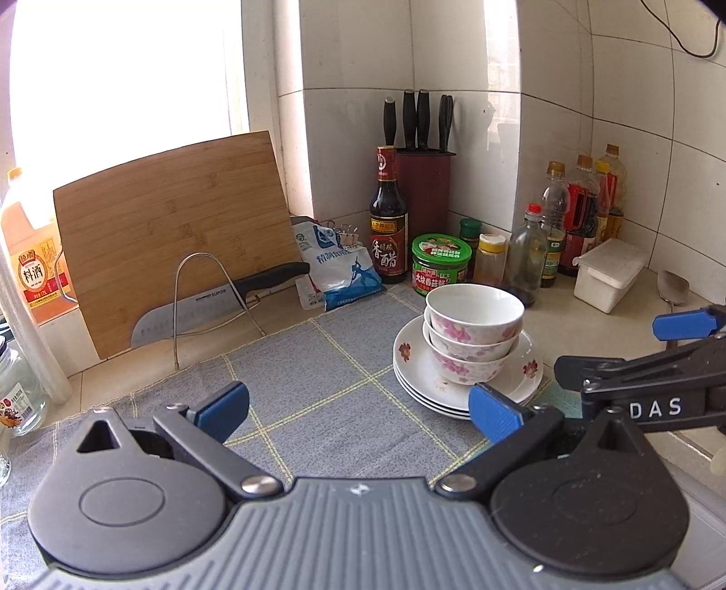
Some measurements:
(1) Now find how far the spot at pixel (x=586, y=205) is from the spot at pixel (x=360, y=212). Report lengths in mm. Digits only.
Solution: 467
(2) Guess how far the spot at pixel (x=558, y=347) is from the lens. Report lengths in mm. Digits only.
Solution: 438
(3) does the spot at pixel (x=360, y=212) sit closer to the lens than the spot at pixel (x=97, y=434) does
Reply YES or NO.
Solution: NO.
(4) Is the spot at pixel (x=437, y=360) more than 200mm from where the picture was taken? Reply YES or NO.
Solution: YES.
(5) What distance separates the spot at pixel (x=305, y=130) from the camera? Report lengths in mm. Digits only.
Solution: 519
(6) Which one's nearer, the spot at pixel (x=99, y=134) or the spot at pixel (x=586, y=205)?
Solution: spot at pixel (x=99, y=134)
